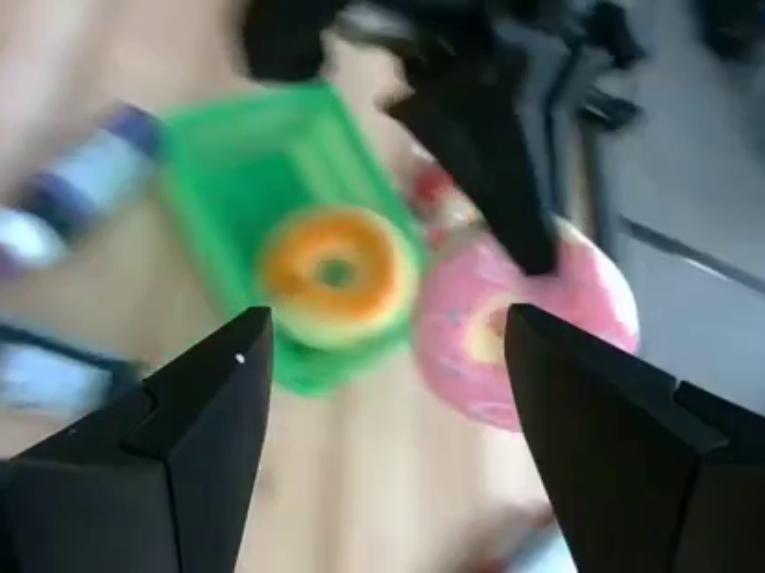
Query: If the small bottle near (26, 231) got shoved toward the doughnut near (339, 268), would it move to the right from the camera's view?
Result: yes
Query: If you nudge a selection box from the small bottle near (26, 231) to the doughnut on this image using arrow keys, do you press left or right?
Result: right
